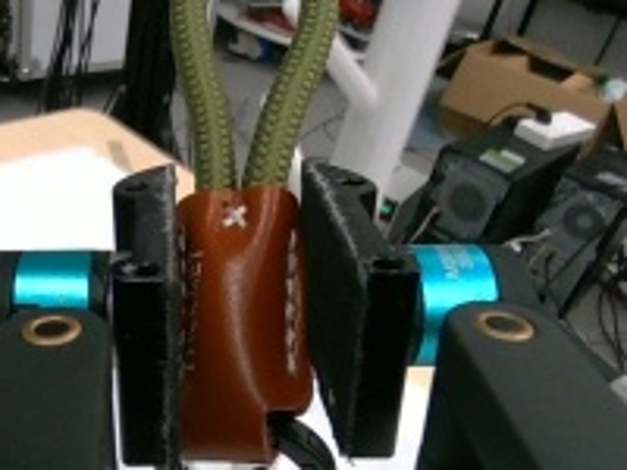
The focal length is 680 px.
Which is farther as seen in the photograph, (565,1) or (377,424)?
(565,1)

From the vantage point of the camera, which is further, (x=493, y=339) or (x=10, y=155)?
(x=10, y=155)

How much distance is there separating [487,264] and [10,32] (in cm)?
201.2

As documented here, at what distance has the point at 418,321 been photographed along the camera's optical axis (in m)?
0.088

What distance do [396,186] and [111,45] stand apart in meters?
0.927

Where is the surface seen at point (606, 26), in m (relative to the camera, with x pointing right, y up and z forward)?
(1.160, 0.841, 3.061)

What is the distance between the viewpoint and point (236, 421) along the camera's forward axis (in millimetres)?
100

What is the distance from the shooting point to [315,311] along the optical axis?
0.103m

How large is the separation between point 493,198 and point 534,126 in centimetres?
25.5

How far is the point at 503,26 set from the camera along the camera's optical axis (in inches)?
129.89

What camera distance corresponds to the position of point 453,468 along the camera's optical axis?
7.8 centimetres

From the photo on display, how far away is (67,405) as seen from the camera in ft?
0.187

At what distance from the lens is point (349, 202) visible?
0.328ft

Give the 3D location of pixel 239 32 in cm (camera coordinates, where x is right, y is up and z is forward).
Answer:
(-30.4, 81.4, 277.3)

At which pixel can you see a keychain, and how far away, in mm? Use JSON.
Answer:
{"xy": [239, 327], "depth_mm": 101}

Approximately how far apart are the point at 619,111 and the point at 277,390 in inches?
99.61

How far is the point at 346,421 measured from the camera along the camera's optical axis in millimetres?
93

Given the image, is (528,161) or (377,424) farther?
(528,161)
